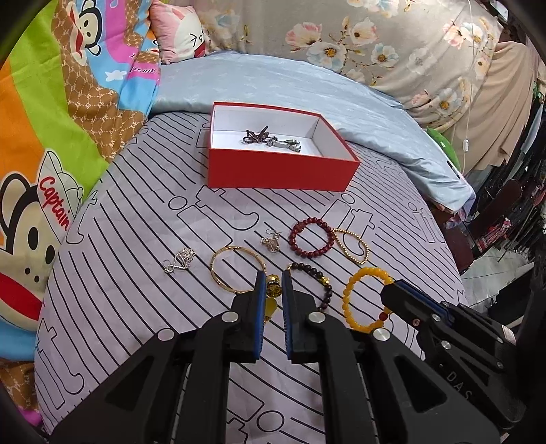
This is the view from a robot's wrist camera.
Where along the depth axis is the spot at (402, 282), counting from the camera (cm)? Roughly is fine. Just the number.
13
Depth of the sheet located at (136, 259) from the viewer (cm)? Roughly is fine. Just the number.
20
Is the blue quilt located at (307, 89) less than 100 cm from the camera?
Yes.
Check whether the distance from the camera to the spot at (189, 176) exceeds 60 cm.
No.
